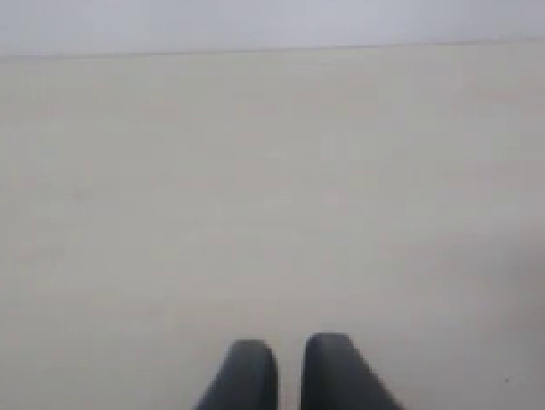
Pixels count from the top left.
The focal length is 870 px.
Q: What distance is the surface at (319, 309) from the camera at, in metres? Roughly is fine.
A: about 0.40 metres
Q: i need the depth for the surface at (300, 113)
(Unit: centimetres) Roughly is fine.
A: about 58 centimetres
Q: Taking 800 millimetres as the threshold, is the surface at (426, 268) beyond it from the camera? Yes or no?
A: no
